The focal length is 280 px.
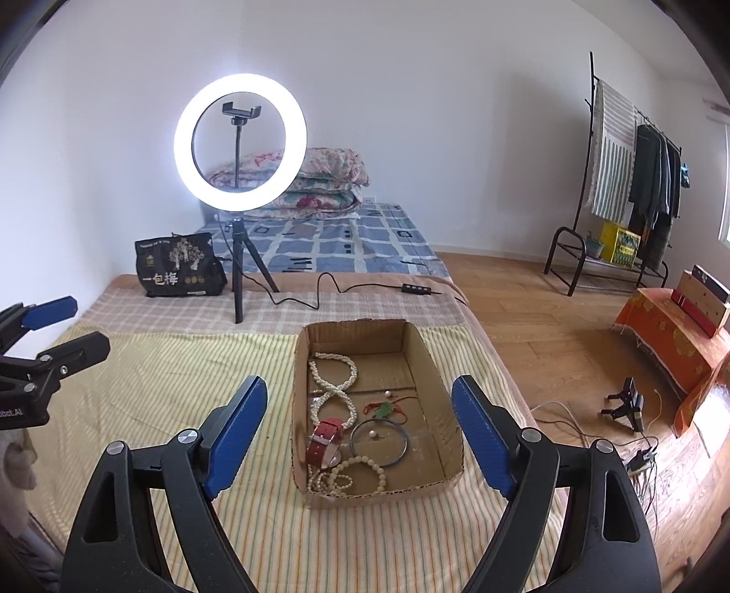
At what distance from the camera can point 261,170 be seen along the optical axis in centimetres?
105.6

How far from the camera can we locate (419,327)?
520 millimetres

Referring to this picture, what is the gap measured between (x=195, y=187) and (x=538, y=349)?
1.241 meters

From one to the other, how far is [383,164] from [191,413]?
159.9 centimetres

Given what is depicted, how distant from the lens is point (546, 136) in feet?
4.379

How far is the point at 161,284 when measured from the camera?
55.6 cm

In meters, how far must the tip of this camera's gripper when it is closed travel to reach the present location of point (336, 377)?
0.277

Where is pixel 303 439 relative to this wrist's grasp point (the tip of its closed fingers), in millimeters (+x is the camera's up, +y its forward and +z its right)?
(-116, 157, -64)

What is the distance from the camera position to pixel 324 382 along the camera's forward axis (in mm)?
372

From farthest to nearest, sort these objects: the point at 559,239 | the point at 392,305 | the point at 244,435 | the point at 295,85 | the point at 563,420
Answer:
the point at 559,239, the point at 295,85, the point at 563,420, the point at 392,305, the point at 244,435

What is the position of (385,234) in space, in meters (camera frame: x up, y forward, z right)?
(0.277, 1.094, 0.104)

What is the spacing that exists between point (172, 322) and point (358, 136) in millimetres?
1434

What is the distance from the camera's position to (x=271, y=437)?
0.308 m

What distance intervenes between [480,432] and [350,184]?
1200mm

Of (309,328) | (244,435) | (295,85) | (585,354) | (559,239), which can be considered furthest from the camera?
(559,239)

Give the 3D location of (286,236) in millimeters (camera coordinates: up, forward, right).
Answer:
(251, 1001, -269)

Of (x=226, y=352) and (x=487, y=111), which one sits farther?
(x=487, y=111)

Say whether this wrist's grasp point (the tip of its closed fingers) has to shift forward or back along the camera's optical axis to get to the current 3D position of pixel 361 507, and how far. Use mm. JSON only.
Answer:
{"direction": "forward", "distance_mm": 109}

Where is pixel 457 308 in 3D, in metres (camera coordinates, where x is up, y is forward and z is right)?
(-0.010, 0.573, 0.209)

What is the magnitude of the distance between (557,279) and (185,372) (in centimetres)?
206.7

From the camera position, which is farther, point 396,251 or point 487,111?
point 487,111

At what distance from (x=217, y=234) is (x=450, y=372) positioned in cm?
102.2

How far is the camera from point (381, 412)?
34.5 centimetres

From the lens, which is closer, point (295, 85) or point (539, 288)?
point (295, 85)

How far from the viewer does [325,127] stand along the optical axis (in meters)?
1.395

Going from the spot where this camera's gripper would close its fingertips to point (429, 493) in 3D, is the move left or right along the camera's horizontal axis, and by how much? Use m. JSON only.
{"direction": "right", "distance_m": 0.071}

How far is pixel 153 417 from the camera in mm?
298
